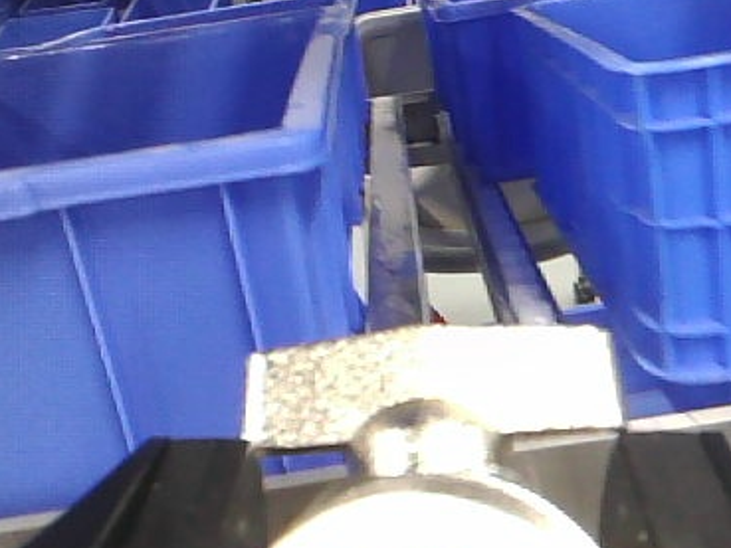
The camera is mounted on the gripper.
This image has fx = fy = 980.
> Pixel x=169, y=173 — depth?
37.6 centimetres
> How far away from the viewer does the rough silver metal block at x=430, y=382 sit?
10.6 centimetres
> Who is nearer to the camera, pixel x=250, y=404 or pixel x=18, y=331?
Pixel x=250, y=404
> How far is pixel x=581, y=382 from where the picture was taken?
10.6 centimetres
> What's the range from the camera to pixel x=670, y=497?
9.6 centimetres
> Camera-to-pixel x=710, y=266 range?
45.4 centimetres
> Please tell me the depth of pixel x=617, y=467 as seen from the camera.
10.8 centimetres
